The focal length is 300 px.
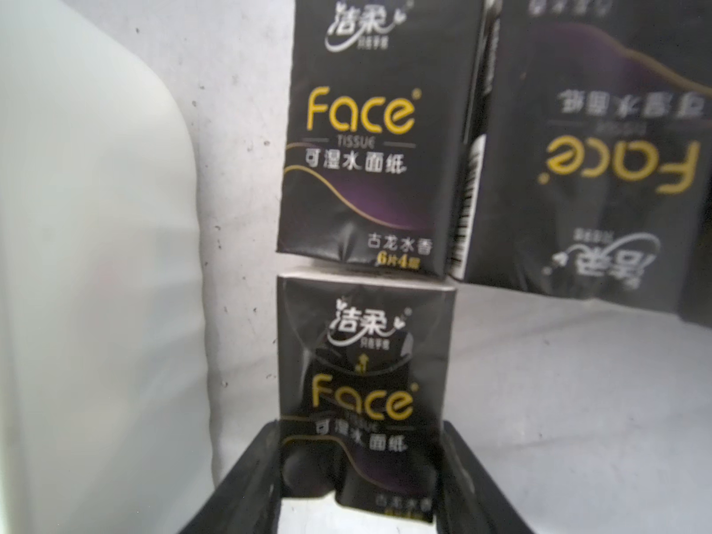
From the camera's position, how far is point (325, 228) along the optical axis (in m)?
0.08

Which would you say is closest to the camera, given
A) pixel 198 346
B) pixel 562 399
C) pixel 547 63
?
pixel 547 63

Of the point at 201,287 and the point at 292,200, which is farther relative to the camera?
the point at 201,287

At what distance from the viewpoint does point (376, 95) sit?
7.1 cm

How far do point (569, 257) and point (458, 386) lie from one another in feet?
0.16

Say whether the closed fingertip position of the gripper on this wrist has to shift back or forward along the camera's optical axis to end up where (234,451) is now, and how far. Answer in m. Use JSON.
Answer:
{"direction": "forward", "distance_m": 0.021}

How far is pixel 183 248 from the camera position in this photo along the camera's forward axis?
0.336ft

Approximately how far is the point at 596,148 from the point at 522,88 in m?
0.02

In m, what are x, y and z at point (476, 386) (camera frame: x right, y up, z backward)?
(0.038, -0.035, -0.093)

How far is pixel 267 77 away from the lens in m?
0.10

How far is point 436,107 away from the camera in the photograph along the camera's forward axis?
6.8 centimetres

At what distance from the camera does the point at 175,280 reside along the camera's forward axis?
98 millimetres

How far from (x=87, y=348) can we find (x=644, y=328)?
0.458ft

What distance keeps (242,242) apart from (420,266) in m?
0.07

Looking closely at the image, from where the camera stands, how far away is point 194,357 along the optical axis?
108 millimetres

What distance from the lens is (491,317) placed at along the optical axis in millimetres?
90

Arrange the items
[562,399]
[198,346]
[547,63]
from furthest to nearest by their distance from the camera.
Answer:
[198,346] → [562,399] → [547,63]

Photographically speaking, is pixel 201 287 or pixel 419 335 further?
pixel 201 287

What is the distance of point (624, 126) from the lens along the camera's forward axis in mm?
60

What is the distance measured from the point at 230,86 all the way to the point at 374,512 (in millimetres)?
131

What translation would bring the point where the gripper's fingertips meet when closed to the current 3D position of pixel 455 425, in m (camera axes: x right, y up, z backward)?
(0.030, 0.003, 0.000)

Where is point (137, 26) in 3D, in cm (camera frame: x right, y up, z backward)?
(-7.9, 8.1, -10.9)

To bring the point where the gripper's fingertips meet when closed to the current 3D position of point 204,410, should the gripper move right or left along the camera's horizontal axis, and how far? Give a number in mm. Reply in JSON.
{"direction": "left", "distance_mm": 59}

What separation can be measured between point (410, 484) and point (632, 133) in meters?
0.09

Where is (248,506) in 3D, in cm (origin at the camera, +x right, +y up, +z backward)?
(-2.3, -4.8, -6.5)

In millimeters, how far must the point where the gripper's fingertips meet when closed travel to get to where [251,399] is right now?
45
